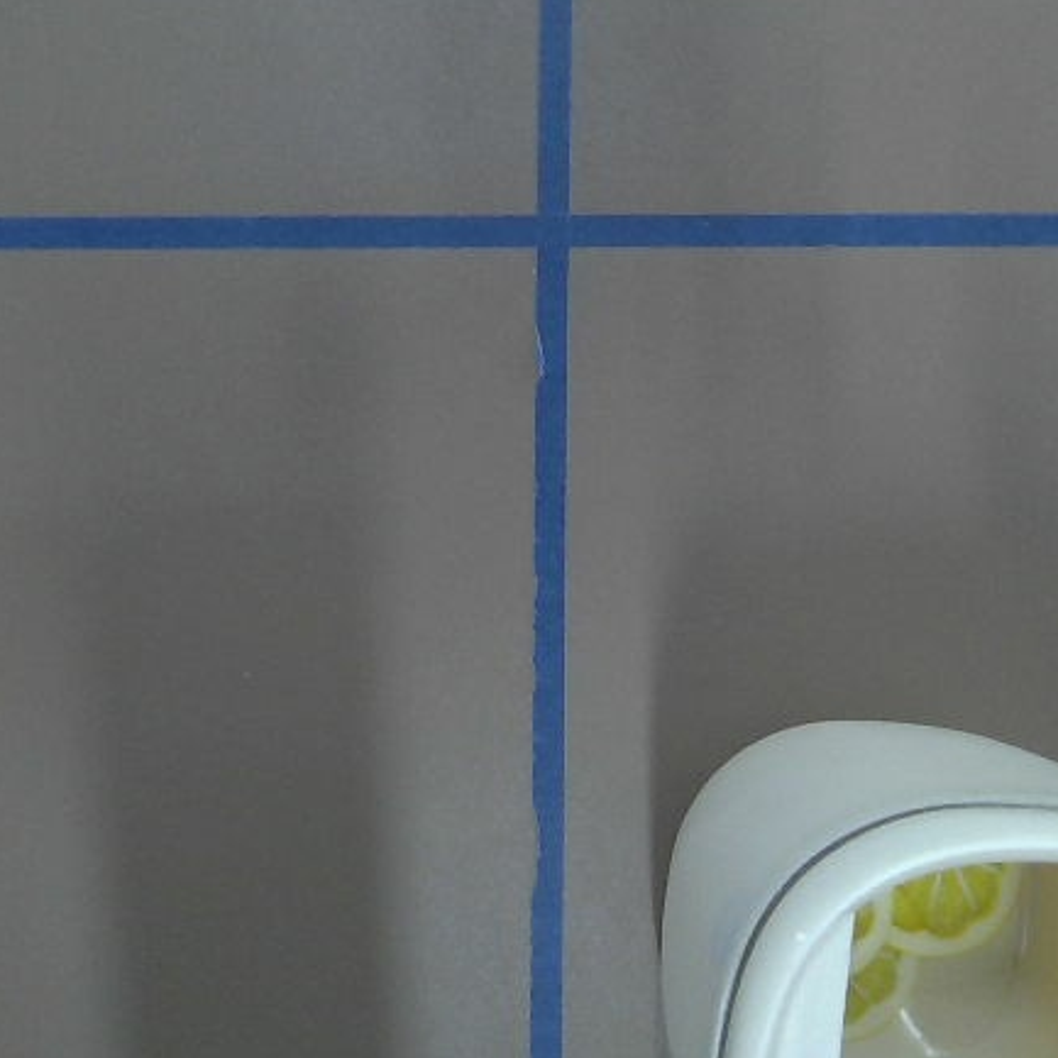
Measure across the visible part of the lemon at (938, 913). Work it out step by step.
Physical size ≈ 3.7 cm
Opposite edges: (893, 921), (1011, 901)
Size in pixels = √((1011 - 893)² + (921 - 901)²) = 120 px
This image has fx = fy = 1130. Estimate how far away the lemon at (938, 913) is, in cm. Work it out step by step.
Distance from the camera = focal length × physical size / size in pixels = 1130 × 3.7 / 120 = 34.8 cm
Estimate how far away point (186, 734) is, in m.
0.361
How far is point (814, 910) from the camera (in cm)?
22.1
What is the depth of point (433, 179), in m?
0.355
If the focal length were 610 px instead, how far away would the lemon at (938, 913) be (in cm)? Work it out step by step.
Distance from the camera = focal length × physical size / size in pixels = 610 × 3.7 / 120 = 18.8 cm
